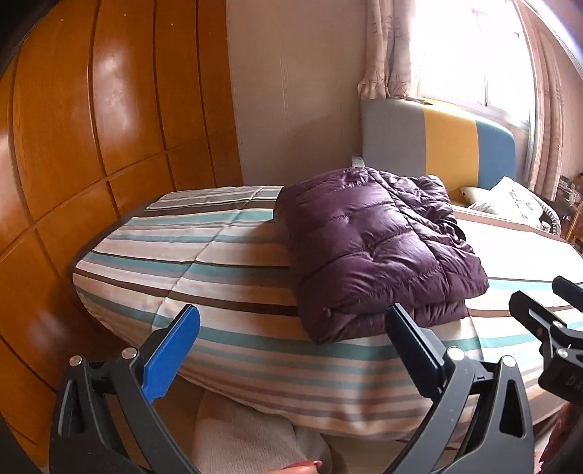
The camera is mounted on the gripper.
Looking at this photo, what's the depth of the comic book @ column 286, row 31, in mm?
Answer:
comic book not visible
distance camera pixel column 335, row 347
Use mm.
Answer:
231 mm
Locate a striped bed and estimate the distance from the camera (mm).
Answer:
column 204, row 270, 367 mm
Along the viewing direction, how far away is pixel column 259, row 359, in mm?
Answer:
227 mm
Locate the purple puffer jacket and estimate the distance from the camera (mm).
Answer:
column 379, row 252, 225 mm
